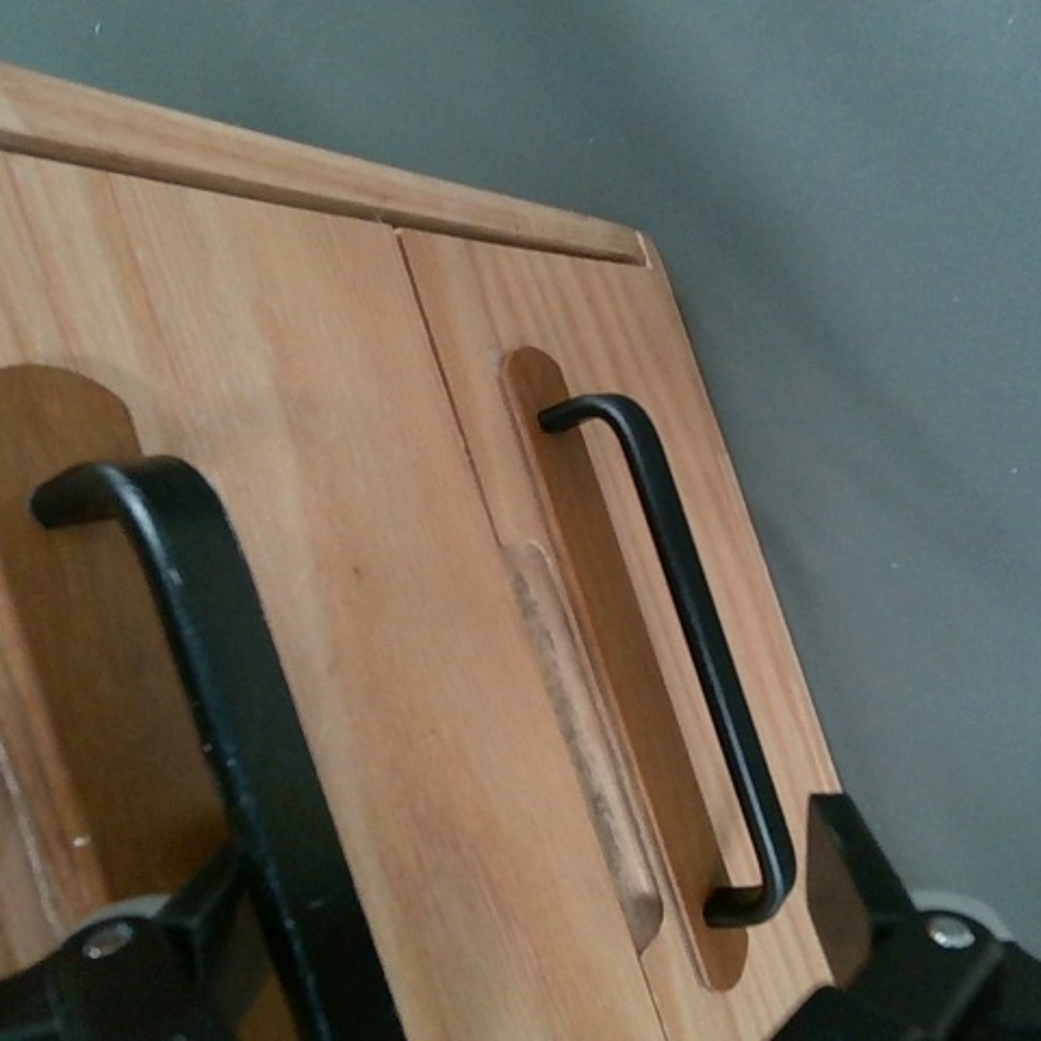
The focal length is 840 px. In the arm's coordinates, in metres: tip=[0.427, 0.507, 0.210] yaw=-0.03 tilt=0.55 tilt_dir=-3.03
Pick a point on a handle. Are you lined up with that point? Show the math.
Handle: pixel (731, 909)
Where the gripper would land: (551, 808)
Gap right in the image ~ 0.001 m
Gap up in the image ~ -0.077 m
Image right, in the arm's axes = (cos(yaw), sin(yaw)) = (cos(-0.03), sin(-0.03)) = (1.000, -0.030)
Image up, in the arm's axes = (-sin(yaw), cos(yaw)) = (0.030, 1.000)
Move = gap right * image right + gap up * image up = 0.001 * (1.000, -0.030) + (-0.077) * (0.030, 1.000) = (-0.001, -0.077) m
New position = tip + move = (0.427, 0.507) + (-0.001, -0.077) = (0.426, 0.430) m
Length of the move = sqrt((-0.001)**2 + (-0.077)**2) = 0.077 m
Lined up (within 0.02 m)? 0.077 >= 0.02, so no
